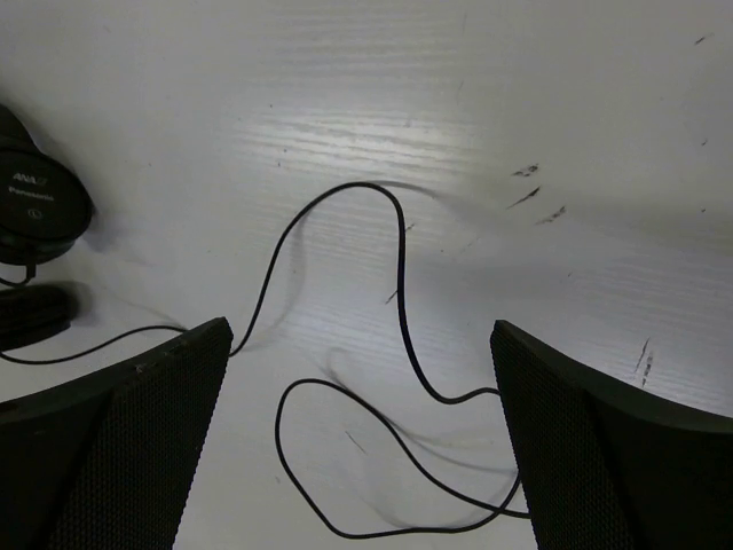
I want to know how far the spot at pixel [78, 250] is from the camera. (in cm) 30.8 centimeters
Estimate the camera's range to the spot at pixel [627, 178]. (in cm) 18.0 centimeters
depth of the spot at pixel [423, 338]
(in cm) 23.1 centimeters
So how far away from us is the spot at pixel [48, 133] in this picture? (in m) 0.288 meters
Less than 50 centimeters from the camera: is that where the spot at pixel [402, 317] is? yes
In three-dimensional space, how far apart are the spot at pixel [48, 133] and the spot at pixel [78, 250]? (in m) 0.078 meters
